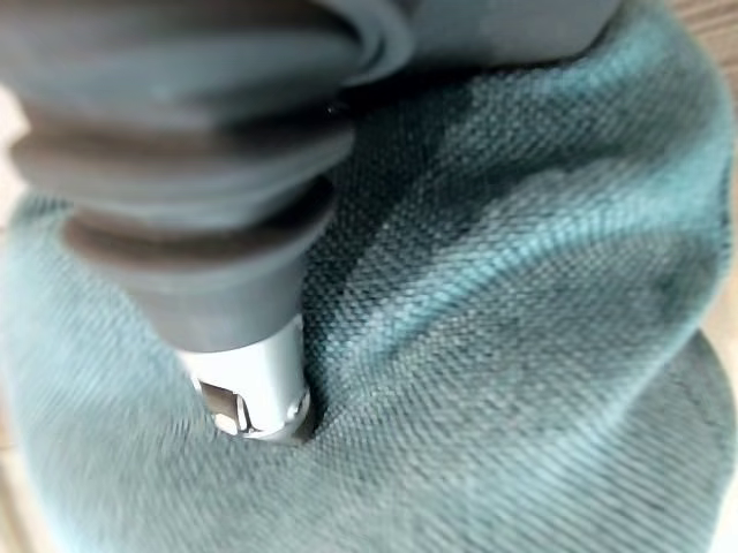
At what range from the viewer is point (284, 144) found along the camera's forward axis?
0.045 m

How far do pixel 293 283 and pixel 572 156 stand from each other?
0.066 metres

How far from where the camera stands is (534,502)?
3.38 inches

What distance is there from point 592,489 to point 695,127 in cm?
8.4

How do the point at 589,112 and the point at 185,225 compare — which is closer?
the point at 185,225

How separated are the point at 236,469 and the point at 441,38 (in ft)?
0.347

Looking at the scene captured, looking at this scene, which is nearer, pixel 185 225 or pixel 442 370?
pixel 185 225

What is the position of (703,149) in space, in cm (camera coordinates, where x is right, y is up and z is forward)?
(7.8, 3.2, 7.9)

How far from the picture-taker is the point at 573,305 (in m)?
0.084

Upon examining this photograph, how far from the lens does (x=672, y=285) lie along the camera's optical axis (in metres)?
0.086

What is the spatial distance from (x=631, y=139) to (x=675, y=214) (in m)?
0.023

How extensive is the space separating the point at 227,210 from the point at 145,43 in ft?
0.060

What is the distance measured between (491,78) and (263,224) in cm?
6.0

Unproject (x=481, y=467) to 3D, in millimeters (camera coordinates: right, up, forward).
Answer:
(30, -41, 85)

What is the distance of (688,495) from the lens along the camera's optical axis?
0.075m

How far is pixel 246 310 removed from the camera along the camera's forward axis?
0.063 meters

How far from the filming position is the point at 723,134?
0.079 metres

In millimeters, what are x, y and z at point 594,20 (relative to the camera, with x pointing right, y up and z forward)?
(51, 58, 76)

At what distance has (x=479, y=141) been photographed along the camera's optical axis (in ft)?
0.253

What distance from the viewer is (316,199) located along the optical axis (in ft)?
0.211
